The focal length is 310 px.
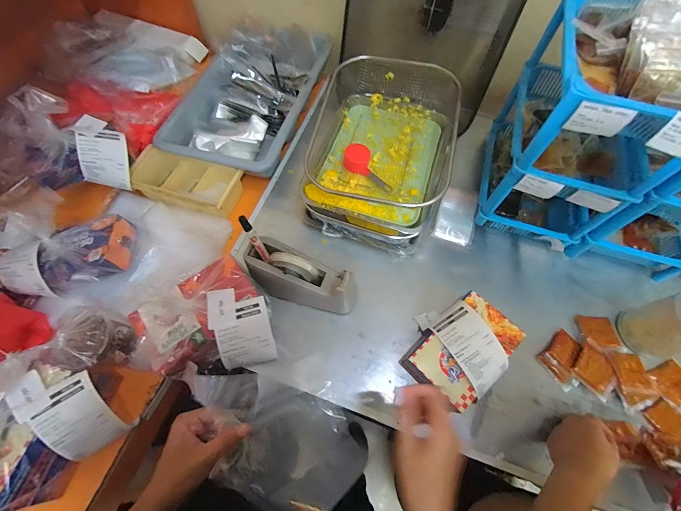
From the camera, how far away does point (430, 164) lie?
64.2 centimetres

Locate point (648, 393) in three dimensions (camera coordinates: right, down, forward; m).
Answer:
(0.517, 0.232, 0.514)

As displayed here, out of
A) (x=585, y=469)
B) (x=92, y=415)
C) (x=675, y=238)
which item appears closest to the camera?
(x=585, y=469)

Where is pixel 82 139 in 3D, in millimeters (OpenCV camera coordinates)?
(-483, -217, 574)

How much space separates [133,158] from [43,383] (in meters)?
0.45

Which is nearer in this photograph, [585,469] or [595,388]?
[585,469]

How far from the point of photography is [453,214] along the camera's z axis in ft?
2.19

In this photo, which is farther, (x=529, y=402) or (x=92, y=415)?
(x=529, y=402)

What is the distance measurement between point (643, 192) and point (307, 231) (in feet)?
1.84

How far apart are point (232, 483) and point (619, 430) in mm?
593

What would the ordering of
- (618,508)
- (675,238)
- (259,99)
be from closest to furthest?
1. (618,508)
2. (675,238)
3. (259,99)

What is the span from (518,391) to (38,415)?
725 mm

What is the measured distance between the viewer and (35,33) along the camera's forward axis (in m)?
0.73

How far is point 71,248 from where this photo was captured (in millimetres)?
562

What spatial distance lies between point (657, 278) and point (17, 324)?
3.959 feet

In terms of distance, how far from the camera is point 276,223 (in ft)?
2.18

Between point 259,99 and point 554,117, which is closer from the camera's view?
point 554,117

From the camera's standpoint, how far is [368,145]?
66.9cm

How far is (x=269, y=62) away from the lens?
84.9 cm

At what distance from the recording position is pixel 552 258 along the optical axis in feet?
2.09

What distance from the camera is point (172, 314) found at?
1.474 ft

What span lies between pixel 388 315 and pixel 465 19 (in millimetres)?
742

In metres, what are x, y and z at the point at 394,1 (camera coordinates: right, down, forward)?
(0.131, -0.618, 0.745)
